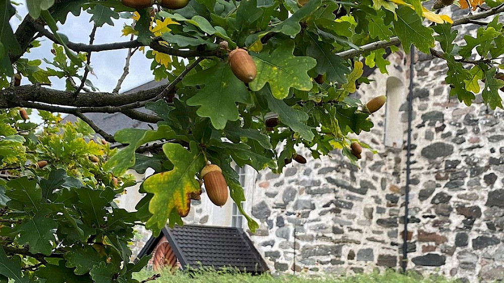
### Which measures more along its longest side: the brown acorn near (214, 184) or the green oak leaf near (173, 184)?
[A] the green oak leaf
[B] the brown acorn
A

### How much jaw opening does the brown acorn near (214, 184) require?
0.6 in

